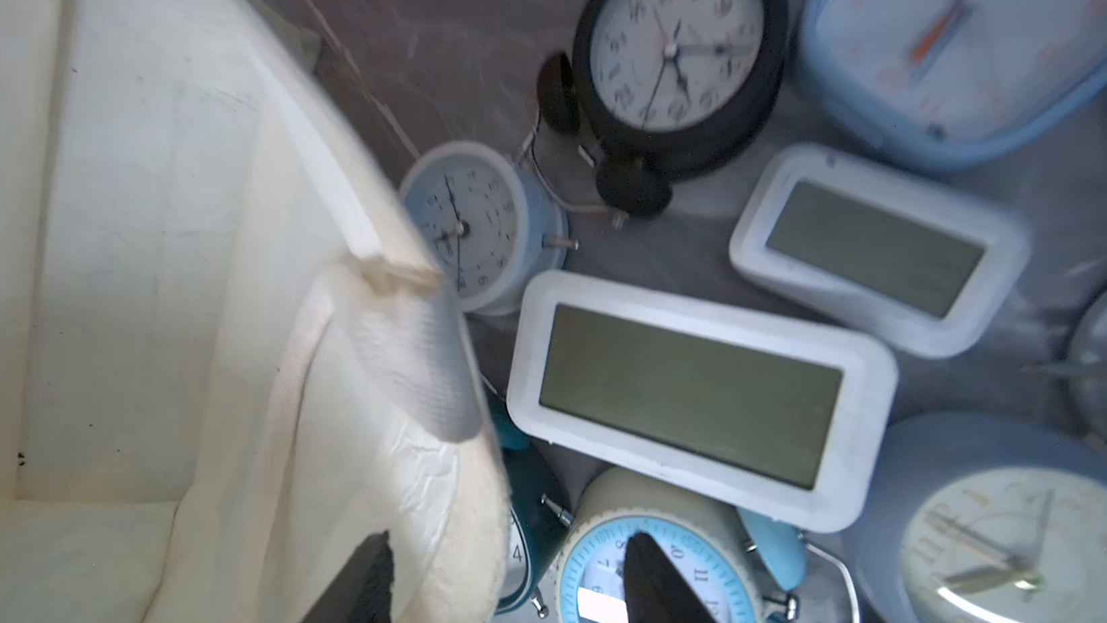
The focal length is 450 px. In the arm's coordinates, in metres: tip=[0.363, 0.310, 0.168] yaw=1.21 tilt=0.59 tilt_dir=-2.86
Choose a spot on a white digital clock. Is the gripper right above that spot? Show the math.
White digital clock: at (700, 389)
Spot straight below the gripper: (605, 430)
Error right in the image ≈ 0.038 m
Error up in the image ≈ 0.019 m
Image right, in the arm's axes = (cos(yaw), sin(yaw)) = (cos(1.21), sin(1.21)) = (0.353, 0.936)
Image up, in the arm's axes = (-sin(yaw), cos(yaw)) = (-0.936, 0.353)
Move = error right * image right + error up * image up = 0.038 * (0.353, 0.936) + 0.019 * (-0.936, 0.353) = (-0.004, 0.042) m
Goal = tip + move = (0.363, 0.310) + (-0.004, 0.042) = (0.359, 0.352) m
Distance to move = sqrt((-0.004)^2 + 0.042^2) = 0.042 m
Lined up (within 0.02 m)? 0.042 >= 0.02, so no
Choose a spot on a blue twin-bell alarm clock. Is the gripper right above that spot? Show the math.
Blue twin-bell alarm clock: at (589, 579)
Spot straight below the gripper: (605, 430)
Error right in the image ≈ -0.007 m
Error up in the image ≈ -0.061 m
Image right, in the arm's axes = (cos(yaw), sin(yaw)) = (cos(1.21), sin(1.21)) = (0.353, 0.936)
Image up, in the arm's axes = (-sin(yaw), cos(yaw)) = (-0.936, 0.353)
Move = error right * image right + error up * image up = -0.007 * (0.353, 0.936) + (-0.061) * (-0.936, 0.353) = (0.055, -0.028) m
Goal = tip + move = (0.363, 0.310) + (0.055, -0.028) = (0.418, 0.282) m
Distance to move = sqrt(0.055^2 + (-0.028)^2) = 0.062 m
Lined up (within 0.02 m)? 0.062 >= 0.02, so no
